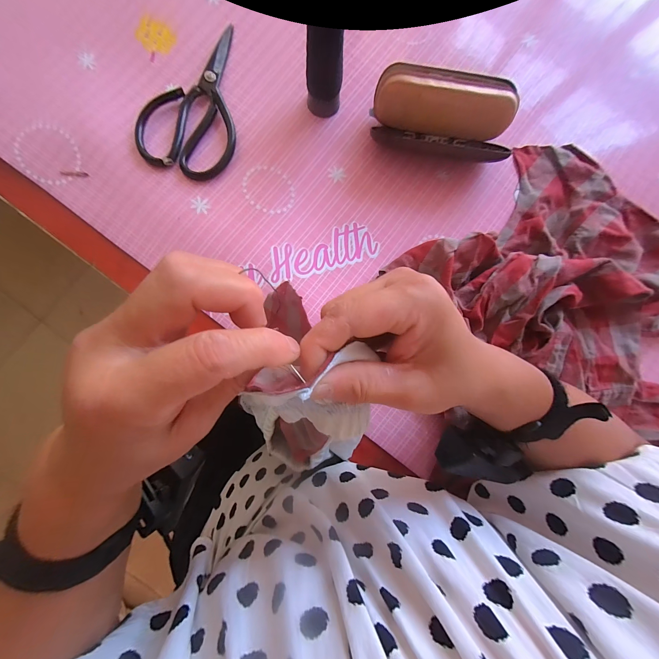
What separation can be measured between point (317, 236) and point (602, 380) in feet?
1.182

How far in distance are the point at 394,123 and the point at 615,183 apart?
0.294m

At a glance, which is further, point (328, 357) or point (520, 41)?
point (520, 41)

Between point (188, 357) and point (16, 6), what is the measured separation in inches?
22.00

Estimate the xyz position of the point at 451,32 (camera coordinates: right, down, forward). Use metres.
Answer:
(0.155, -0.377, 0.360)

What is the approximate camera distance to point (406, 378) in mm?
145

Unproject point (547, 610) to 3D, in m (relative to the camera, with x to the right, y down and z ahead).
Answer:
(0.123, 0.159, 0.160)

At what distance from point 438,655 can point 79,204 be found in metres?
0.493

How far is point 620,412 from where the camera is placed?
33.1cm

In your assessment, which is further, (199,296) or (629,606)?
(629,606)

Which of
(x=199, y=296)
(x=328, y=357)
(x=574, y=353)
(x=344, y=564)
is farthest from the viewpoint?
(x=574, y=353)

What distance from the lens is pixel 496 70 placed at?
0.358 metres

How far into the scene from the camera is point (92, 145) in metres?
0.326

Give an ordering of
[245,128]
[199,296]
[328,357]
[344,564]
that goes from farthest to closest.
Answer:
[245,128], [344,564], [328,357], [199,296]

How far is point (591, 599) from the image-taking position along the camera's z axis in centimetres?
16.1

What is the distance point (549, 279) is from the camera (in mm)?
279

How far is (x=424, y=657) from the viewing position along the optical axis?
0.465ft

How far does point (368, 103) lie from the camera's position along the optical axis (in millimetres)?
346

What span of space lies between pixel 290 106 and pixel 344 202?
0.444 feet

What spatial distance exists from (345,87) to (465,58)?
6.26 inches

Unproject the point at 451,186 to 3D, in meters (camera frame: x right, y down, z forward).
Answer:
(0.149, -0.176, 0.349)

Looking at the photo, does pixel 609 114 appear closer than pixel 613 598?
No

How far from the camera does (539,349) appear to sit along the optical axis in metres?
0.295
